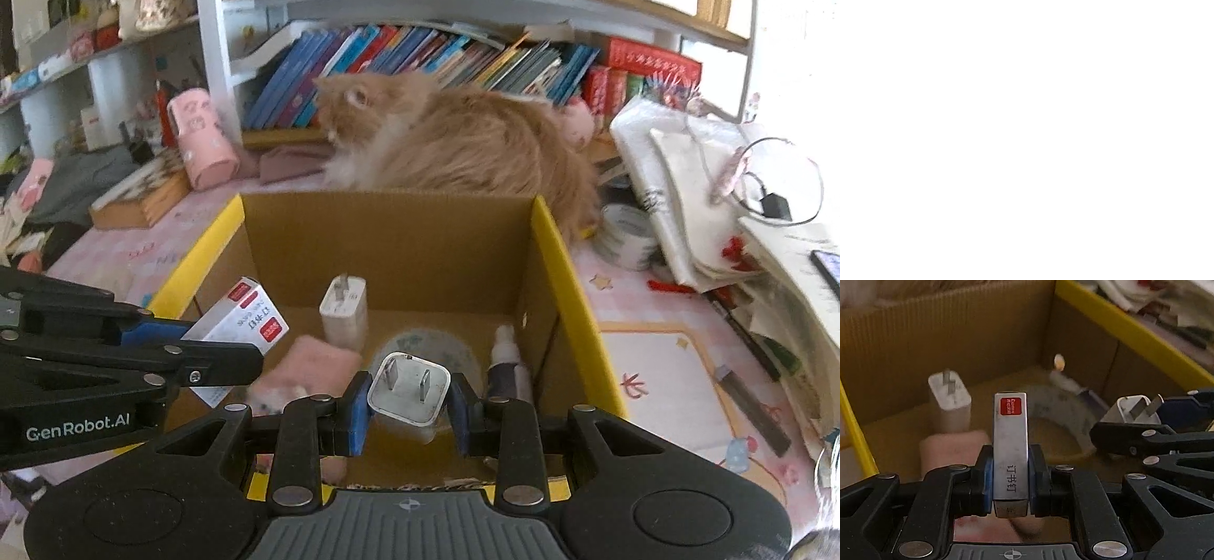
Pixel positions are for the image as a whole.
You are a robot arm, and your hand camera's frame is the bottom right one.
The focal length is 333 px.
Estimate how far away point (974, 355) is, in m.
0.32
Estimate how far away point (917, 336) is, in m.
0.27
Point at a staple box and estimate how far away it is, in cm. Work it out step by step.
Pixel: (1011, 444)
Edges: (993, 455), (1028, 455)
Size in pixels = 1028 - 993 = 35 px
True size ≈ 1.4 cm
Depth = focal length * true size / size in pixels = 333 * 1.4 / 35 = 13.3 cm
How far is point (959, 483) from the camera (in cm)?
9.5
